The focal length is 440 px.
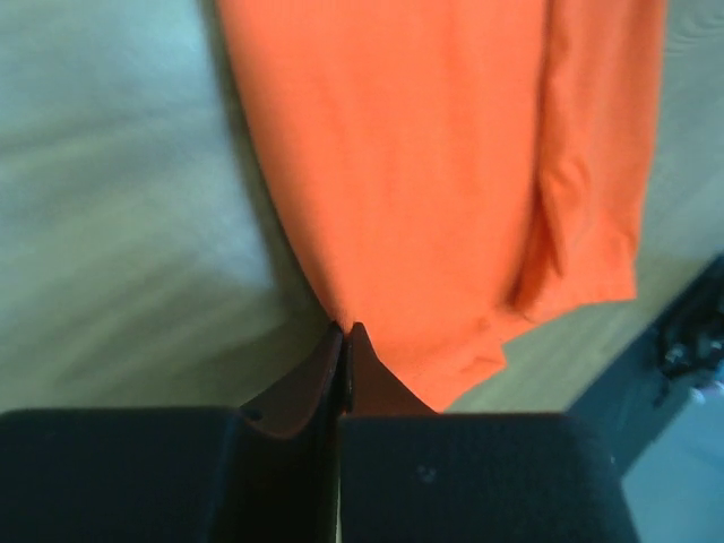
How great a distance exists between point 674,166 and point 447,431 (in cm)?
34.2

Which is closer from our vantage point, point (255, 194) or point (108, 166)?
point (108, 166)

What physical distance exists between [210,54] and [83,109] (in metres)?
0.036

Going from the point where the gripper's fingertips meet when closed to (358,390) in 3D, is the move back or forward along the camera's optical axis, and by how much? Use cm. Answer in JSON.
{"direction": "back", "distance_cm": 6.2}

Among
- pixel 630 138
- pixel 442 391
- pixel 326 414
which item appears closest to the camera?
pixel 326 414

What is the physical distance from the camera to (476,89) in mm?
179

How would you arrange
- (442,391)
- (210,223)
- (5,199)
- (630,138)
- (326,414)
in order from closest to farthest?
(326,414) → (5,199) → (210,223) → (442,391) → (630,138)

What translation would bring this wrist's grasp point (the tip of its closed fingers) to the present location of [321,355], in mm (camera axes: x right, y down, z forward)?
(-5, 3, -40)

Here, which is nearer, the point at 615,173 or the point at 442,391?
the point at 442,391

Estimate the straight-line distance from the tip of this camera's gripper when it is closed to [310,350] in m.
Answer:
0.022

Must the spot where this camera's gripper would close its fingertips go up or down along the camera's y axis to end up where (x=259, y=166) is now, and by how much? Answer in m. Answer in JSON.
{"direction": "up", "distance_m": 0.051}

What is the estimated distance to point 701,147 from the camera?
0.313 m

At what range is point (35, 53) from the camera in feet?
0.332

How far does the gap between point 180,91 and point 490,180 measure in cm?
13.0

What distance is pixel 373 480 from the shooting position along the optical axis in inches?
1.20

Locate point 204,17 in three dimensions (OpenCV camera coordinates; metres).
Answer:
(-0.044, -0.071, 0.119)

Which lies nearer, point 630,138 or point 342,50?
point 342,50

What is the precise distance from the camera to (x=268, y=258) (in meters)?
0.145

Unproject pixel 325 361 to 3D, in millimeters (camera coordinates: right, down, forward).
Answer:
(-10, 20, 105)

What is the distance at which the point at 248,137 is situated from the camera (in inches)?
5.23

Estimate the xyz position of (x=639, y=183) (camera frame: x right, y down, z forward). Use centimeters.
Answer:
(15.7, -5.4, 25.1)

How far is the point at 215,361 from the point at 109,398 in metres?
0.031

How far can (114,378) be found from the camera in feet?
0.416

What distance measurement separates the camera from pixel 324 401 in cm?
8.4

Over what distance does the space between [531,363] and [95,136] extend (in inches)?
9.03

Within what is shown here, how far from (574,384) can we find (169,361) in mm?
248

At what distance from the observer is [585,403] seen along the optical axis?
297 mm
